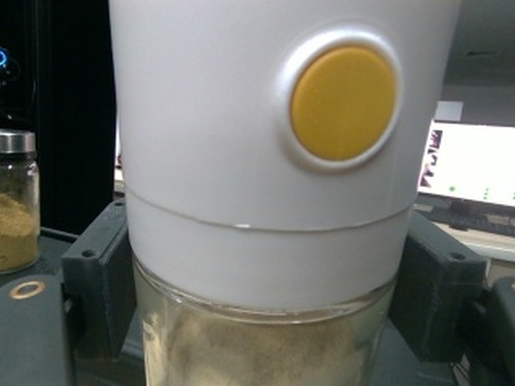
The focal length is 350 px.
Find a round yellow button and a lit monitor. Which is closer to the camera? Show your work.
Round yellow button: at (343, 100), depth ~ 5.0 cm
Lit monitor: at (486, 166), depth ~ 170.8 cm
Comparison: 5.0 < 170.8
Closer to the camera: round yellow button
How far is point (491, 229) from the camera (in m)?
1.558
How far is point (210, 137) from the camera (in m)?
0.053
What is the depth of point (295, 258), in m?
0.058
